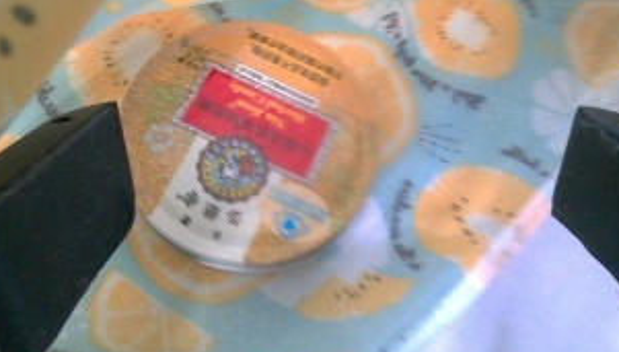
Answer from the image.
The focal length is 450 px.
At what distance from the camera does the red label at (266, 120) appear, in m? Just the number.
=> 0.121
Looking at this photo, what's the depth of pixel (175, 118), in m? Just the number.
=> 0.117
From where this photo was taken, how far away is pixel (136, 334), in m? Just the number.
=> 0.116
